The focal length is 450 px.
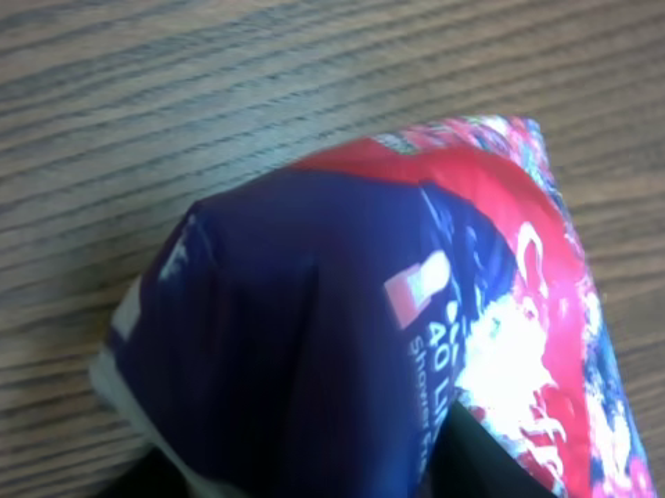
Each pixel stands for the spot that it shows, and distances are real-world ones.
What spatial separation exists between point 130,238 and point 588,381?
0.431 feet

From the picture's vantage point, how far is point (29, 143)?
131mm

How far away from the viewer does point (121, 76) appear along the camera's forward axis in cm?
13.8

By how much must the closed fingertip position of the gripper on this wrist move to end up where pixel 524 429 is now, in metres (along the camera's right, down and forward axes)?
(0.044, 0.005, 0.001)

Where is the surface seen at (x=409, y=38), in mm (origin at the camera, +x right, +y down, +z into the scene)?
(28, -76, 163)

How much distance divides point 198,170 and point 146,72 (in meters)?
0.035

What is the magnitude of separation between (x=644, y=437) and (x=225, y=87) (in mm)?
214

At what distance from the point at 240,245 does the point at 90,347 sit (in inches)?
3.81

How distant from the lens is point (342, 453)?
6.2 centimetres

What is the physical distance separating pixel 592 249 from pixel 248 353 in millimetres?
167

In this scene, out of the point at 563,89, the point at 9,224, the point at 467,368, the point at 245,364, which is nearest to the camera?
the point at 245,364

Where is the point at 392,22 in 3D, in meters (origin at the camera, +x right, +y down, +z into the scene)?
(0.021, -0.081, 0.161)

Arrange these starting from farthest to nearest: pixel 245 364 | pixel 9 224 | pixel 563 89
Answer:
1. pixel 563 89
2. pixel 9 224
3. pixel 245 364

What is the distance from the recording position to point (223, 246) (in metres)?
0.065

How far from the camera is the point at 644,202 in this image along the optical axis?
0.190 meters

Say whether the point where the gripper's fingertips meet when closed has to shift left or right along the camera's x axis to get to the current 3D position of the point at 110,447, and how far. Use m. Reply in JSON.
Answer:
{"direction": "left", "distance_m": 0.065}

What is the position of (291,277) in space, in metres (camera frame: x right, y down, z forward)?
(-0.006, 0.004, 0.064)

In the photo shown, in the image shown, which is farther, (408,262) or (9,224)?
(9,224)

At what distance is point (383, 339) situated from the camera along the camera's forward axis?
0.065 metres

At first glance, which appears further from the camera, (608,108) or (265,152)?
(608,108)

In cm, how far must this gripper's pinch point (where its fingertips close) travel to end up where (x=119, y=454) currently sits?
8.0

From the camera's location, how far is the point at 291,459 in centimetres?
6.3

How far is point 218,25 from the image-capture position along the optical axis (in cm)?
14.5

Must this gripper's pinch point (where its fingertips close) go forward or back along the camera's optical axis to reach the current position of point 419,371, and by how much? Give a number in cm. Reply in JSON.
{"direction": "back", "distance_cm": 2.7}

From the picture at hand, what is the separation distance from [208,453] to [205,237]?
31mm

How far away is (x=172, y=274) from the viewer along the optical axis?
2.61 inches

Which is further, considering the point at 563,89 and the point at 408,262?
the point at 563,89
